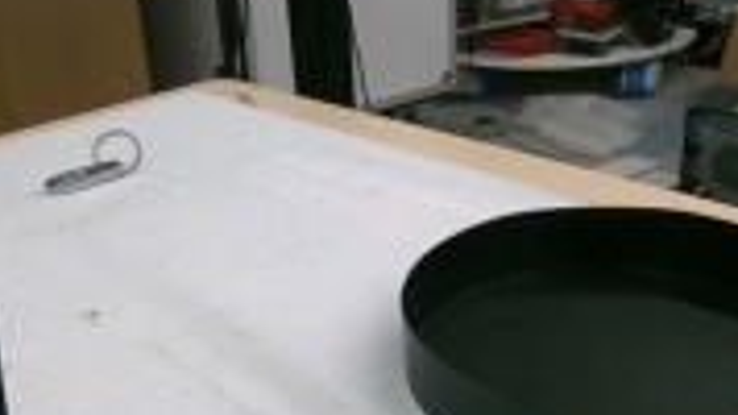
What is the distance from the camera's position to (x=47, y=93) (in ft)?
6.670

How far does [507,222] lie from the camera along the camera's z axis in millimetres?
392

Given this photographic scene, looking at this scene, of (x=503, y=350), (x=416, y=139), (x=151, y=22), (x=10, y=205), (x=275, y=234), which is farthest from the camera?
(x=151, y=22)

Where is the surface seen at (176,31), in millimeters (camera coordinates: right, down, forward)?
(-529, -476, 2510)

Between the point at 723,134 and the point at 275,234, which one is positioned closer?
the point at 275,234

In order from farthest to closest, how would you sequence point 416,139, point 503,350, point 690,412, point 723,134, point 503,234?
point 723,134 → point 416,139 → point 503,234 → point 503,350 → point 690,412

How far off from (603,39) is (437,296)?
108.30 inches

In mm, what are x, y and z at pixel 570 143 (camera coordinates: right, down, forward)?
(560, -174, 2573)

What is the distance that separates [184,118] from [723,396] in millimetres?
473

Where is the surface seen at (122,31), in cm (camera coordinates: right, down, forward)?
(-56.6, -40.0, 209.8)

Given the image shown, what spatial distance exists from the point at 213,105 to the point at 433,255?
38.6cm

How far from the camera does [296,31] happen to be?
157.6 centimetres

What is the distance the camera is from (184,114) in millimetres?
700

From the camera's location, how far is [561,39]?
2996 millimetres

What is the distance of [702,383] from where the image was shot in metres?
0.321

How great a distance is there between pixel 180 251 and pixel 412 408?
18.6cm

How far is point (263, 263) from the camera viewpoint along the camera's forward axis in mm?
439

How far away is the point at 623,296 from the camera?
38.2cm

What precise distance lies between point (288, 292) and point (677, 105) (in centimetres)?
263.2

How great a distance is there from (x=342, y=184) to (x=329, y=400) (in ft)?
0.730

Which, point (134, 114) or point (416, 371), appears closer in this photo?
point (416, 371)

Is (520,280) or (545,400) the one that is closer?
(545,400)

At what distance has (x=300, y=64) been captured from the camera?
5.180 ft
